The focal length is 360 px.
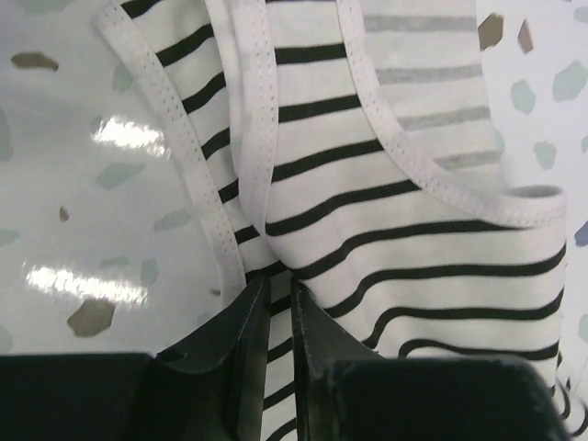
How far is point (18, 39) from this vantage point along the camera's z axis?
12.2cm

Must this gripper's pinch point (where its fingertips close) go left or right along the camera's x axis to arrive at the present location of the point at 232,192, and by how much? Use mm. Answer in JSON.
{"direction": "left", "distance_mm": 18}

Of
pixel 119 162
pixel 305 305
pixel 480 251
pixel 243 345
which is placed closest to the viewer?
pixel 243 345

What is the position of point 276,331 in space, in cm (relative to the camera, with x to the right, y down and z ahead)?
(-1.1, 4.7, 15.8)

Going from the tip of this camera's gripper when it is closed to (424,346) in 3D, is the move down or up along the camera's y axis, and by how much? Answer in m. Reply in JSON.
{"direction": "down", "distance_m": 0.035}

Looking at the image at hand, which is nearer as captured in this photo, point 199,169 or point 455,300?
point 199,169

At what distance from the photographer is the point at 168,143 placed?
5.38 inches

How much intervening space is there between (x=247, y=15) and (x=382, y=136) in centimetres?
6.6

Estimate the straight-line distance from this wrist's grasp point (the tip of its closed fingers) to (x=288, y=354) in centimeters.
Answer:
3.7

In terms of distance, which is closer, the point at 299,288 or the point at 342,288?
the point at 299,288

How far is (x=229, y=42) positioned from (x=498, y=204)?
4.87 inches

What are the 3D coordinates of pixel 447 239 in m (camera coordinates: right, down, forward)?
(0.064, 0.007, 0.155)

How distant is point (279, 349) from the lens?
16.0 cm

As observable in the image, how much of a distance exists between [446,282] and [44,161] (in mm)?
170

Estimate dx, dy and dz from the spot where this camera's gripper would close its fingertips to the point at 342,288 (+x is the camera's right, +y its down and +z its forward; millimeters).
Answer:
(26, 3, 4)

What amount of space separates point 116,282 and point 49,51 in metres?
0.087

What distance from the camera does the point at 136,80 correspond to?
0.129 meters

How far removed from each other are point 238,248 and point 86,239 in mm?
58

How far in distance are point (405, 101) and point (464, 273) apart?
0.259 ft

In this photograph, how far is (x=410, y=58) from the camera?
0.473 feet

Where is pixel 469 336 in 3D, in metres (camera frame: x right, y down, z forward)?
(0.079, 0.053, 0.166)

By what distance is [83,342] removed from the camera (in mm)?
142

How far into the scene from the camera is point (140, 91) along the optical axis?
0.132 metres

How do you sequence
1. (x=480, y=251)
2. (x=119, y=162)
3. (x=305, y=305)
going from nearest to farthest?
1. (x=305, y=305)
2. (x=119, y=162)
3. (x=480, y=251)

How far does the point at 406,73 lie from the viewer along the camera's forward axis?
144 millimetres

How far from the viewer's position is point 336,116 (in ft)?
0.451

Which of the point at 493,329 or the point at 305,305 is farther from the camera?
the point at 493,329
